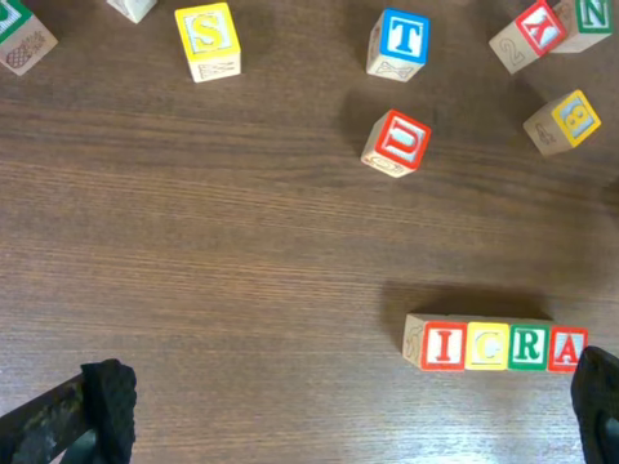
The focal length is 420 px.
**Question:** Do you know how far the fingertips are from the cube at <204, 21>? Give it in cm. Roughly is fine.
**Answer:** 22cm.

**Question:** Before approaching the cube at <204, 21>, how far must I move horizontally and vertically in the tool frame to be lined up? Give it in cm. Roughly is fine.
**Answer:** Left 8cm / up 8cm.

